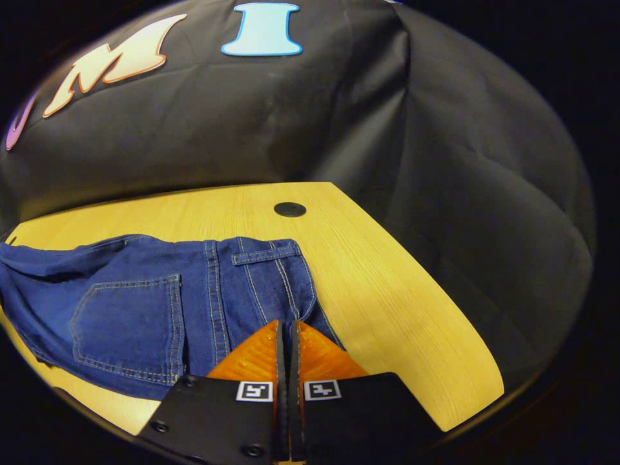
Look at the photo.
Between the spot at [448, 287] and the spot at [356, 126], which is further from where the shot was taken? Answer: The spot at [448, 287]
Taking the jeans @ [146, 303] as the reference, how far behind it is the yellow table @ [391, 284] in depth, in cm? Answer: 8.6cm
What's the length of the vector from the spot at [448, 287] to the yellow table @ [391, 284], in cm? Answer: 50.6cm
